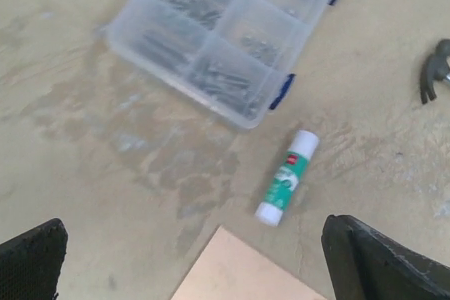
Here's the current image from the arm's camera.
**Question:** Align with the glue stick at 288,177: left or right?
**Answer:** right

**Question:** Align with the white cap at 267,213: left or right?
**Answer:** right

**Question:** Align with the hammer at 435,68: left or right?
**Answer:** right

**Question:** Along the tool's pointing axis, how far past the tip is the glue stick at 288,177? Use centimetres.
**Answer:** 13 centimetres

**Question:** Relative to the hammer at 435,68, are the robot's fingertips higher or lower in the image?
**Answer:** lower

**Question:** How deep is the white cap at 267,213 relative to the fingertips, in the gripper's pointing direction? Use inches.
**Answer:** 4 inches

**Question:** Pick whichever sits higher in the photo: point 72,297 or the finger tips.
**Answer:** the finger tips

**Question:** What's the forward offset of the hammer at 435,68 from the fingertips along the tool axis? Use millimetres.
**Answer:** 237 millimetres

